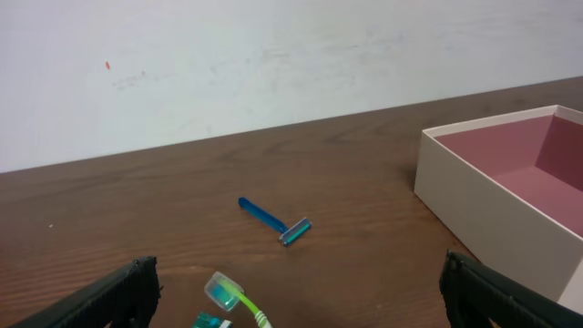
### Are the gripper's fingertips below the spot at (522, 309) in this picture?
no

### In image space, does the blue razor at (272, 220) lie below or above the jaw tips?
above

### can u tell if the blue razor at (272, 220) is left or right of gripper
left

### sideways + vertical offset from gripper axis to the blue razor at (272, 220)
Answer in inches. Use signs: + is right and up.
-1.0, -5.8

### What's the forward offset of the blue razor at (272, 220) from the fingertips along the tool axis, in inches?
8.8

